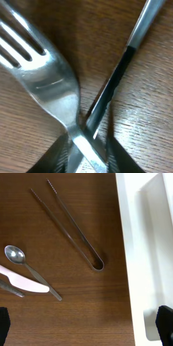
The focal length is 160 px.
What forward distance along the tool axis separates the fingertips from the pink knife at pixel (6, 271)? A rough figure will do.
~0.18 metres
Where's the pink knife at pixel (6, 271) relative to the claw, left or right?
Left
